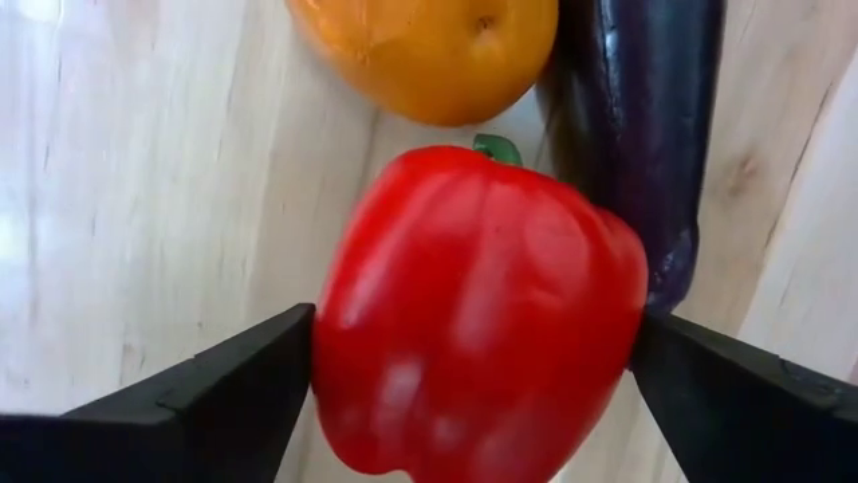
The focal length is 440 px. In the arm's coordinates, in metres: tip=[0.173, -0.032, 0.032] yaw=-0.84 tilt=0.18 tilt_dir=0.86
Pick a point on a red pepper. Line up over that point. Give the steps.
Red pepper: at (484, 269)
Where the gripper would land: (473, 321)
Error right in the image: about 0.000 m
Error up in the image: about 0.018 m
Image right, in the arm's axes = (cos(yaw), sin(yaw)) = (cos(-0.84), sin(-0.84)) = (0.667, -0.745)
Image up, in the arm's axes = (-sin(yaw), cos(yaw)) = (0.745, 0.667)
Move = error right * image right + error up * image up = 0.000 * (0.667, -0.745) + 0.018 * (0.745, 0.667) = (0.013, 0.012) m
Target = tip + move = (0.173, -0.032) + (0.013, 0.012) = (0.186, -0.020) m
Length of the move = sqrt(0.013^2 + 0.012^2) = 0.018 m
Lined up to begin with (within 0.02 m)? 0.018 < 0.02, so yes
